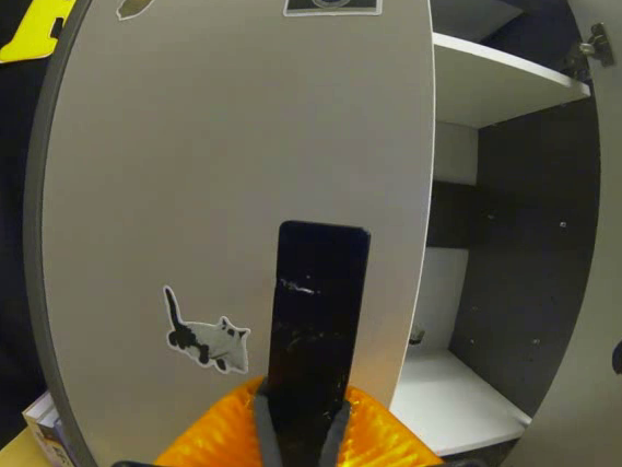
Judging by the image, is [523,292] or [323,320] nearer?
[323,320]

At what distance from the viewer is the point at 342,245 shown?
111 mm

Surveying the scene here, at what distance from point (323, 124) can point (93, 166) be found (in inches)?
4.59

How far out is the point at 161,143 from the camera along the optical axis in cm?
15.1

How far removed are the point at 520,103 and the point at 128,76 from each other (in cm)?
40.8

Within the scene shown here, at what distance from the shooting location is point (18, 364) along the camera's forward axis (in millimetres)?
522

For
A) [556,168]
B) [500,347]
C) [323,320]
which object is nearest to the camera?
[323,320]

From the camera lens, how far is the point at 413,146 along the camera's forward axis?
157 millimetres

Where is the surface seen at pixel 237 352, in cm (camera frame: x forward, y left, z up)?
(16.7, 3.7, -6.9)

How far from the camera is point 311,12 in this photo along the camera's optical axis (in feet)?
0.49

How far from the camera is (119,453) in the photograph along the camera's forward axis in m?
0.17

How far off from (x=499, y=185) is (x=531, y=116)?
4.82 inches

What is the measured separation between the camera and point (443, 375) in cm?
43.4

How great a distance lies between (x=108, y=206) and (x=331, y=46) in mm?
143

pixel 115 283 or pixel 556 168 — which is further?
pixel 556 168

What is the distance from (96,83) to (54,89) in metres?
0.03

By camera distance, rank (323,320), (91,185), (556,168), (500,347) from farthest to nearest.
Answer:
1. (500,347)
2. (556,168)
3. (91,185)
4. (323,320)

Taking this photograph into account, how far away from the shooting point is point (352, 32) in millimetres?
151

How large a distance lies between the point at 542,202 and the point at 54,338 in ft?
1.62

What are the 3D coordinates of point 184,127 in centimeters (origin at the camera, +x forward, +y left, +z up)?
(15.1, 6.0, 5.7)

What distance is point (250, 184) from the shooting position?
0.515 ft

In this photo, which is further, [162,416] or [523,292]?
[523,292]

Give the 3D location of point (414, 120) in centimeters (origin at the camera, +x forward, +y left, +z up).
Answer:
(15.6, -5.1, 6.1)
